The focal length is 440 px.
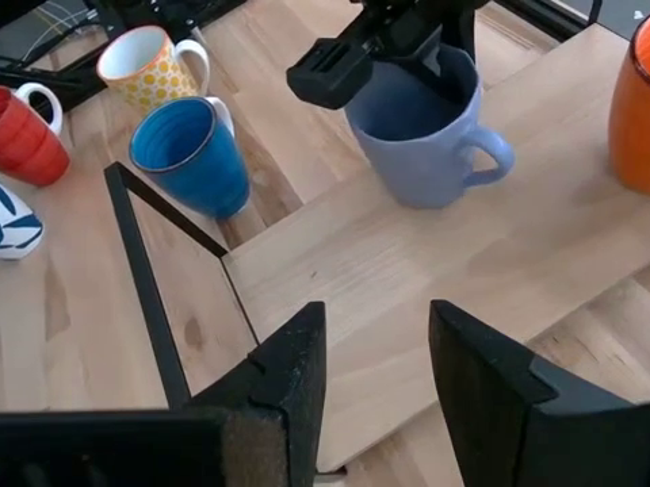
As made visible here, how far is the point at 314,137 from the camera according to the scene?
0.486 meters

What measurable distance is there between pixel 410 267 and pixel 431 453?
0.442 ft

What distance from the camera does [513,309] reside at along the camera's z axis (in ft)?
0.970

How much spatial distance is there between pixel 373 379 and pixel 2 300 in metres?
0.449

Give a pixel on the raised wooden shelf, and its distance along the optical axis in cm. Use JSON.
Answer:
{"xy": [509, 271], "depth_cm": 30.9}

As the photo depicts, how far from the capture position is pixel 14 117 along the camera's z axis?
50.7 centimetres

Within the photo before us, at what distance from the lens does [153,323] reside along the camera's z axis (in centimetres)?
21.2

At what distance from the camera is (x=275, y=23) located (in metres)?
0.610

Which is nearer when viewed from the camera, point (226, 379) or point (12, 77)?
point (226, 379)

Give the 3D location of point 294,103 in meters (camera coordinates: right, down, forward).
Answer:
(-0.035, -0.166, 0.522)

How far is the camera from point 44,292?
49.2 centimetres

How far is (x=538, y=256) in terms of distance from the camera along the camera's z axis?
308 millimetres

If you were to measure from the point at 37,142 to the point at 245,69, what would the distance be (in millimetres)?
268

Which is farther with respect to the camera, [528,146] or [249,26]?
[249,26]

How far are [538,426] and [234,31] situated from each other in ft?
2.216

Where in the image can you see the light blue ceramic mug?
[420, 129]

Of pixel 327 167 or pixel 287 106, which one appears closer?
pixel 327 167

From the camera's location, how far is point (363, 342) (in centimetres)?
31.6

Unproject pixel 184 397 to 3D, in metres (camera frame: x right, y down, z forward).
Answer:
(-0.059, 0.065, 0.188)
